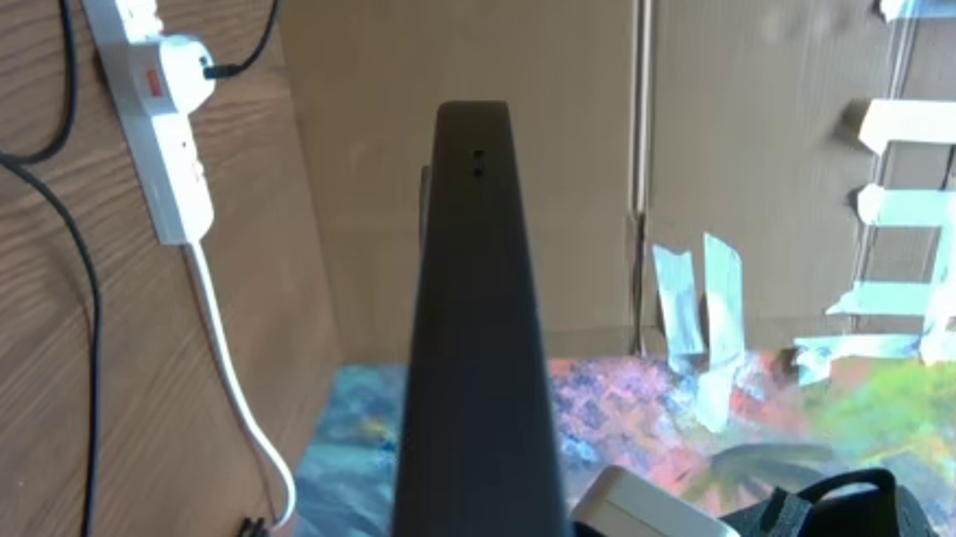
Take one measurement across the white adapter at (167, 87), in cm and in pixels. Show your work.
Actual size ≈ 6.3 cm
Opposite edges: (117, 104), (204, 76)
Apparent size = sqrt((204 - 117)^2 + (104 - 76)^2) = 91 px
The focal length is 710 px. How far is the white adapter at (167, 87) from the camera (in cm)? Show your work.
Depth = focal length * actual size / apparent size = 710 * 6.3 / 91 = 49.2 cm
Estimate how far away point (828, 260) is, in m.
0.984
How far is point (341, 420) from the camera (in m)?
1.121
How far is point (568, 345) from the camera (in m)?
1.039
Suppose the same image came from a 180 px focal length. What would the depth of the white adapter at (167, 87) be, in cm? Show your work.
Depth = focal length * actual size / apparent size = 180 * 6.3 / 91 = 12.5 cm
